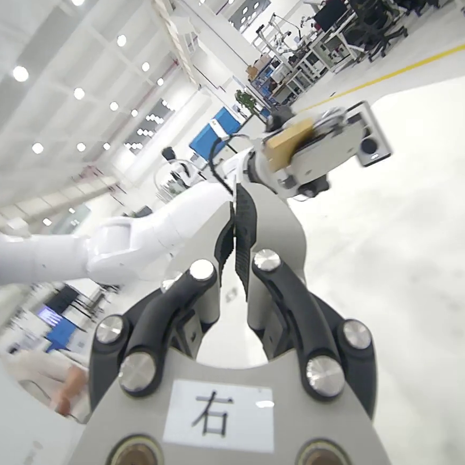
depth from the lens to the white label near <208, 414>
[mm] about 62 mm
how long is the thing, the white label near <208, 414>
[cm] about 3 cm
